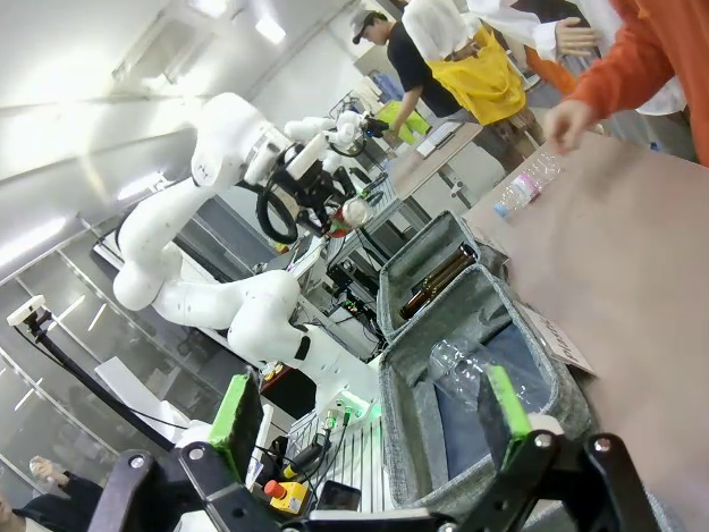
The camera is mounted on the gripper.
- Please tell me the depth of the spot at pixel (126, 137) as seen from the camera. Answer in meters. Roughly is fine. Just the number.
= 3.26
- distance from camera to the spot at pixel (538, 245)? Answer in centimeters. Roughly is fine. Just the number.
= 67
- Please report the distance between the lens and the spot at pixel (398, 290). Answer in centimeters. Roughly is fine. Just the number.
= 93
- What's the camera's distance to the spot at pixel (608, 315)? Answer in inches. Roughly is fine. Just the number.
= 17
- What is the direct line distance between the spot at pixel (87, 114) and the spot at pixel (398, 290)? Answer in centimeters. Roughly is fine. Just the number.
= 275
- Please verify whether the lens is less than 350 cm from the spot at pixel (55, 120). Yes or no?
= Yes
